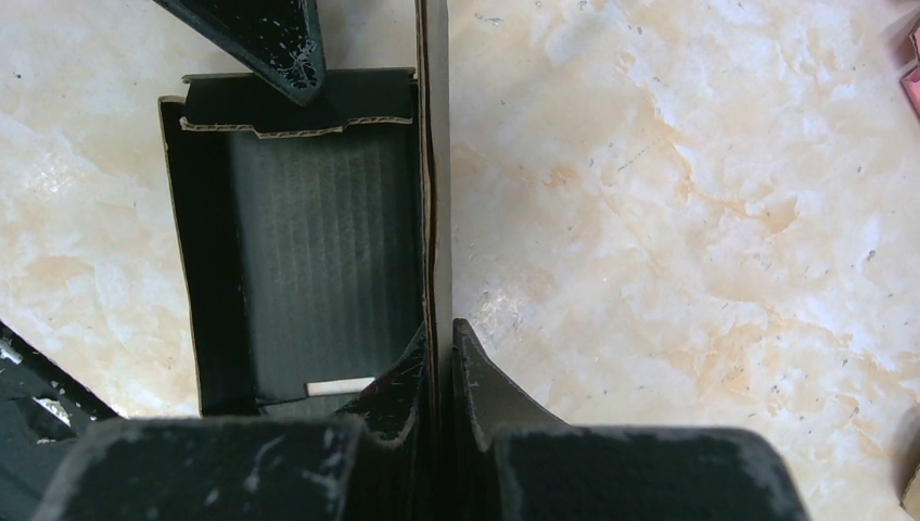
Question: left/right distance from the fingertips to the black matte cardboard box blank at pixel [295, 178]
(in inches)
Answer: Close to 2.5 inches left.

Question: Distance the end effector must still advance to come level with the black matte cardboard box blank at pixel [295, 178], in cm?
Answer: About 6.9 centimeters.

